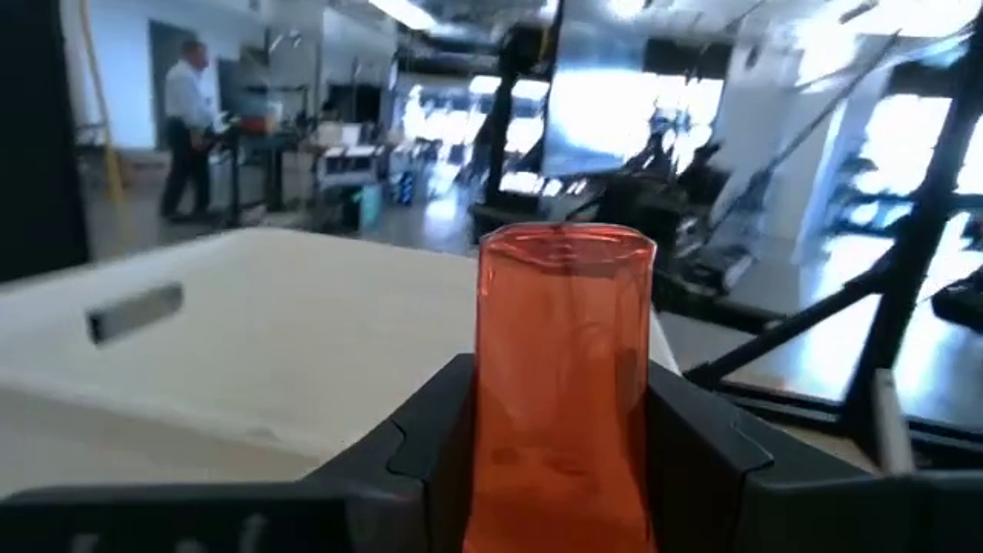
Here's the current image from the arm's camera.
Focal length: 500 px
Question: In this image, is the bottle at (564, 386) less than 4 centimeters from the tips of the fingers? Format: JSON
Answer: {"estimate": true}

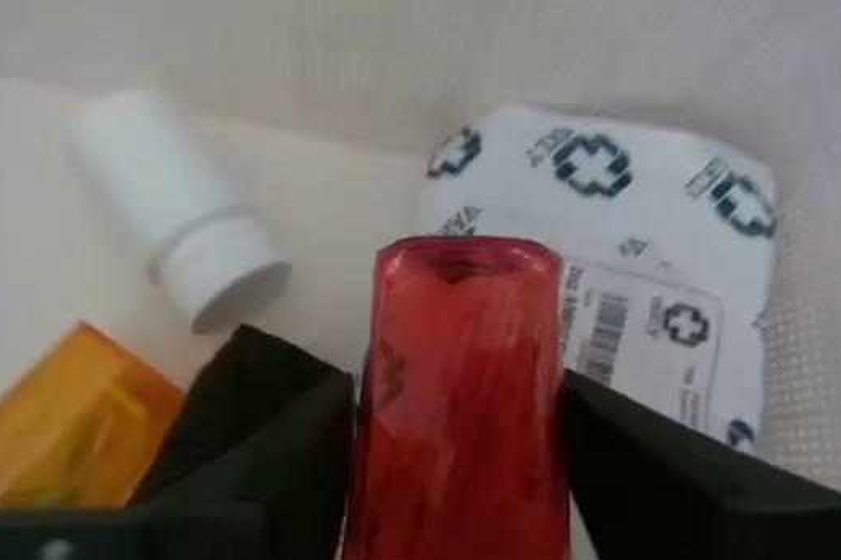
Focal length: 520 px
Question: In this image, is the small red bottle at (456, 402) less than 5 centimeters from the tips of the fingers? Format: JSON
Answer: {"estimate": true}

